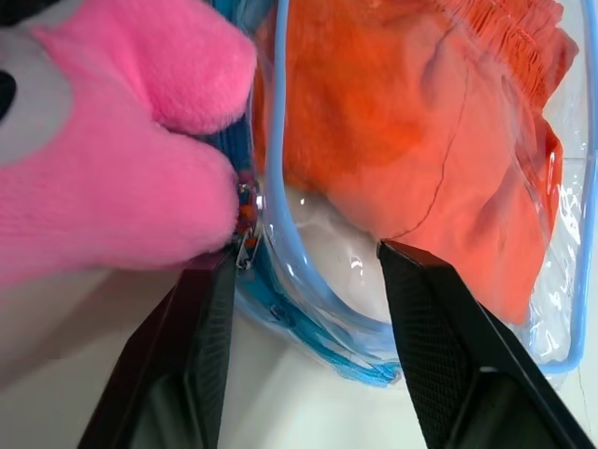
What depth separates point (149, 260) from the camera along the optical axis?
77 millimetres

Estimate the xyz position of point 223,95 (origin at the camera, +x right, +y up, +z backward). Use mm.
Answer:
(-16, 29, -82)

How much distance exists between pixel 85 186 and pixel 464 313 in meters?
0.070

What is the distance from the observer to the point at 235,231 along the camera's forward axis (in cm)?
9.5

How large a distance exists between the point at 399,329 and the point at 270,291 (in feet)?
0.127

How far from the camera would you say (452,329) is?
0.211ft

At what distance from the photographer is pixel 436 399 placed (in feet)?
0.229

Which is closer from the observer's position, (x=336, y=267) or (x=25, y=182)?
(x=25, y=182)

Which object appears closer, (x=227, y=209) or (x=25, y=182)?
(x=25, y=182)

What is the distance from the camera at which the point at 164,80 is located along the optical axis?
0.076 meters

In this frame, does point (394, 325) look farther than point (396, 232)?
No

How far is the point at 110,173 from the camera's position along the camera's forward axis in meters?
0.063

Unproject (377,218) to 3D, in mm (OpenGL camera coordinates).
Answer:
(28, 2, -125)

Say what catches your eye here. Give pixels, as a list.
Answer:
- orange cloth (411, 122)

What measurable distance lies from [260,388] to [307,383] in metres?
0.017

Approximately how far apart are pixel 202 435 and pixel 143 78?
0.070 meters

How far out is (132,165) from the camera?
66mm

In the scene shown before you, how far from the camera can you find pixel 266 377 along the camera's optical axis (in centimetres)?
11.3
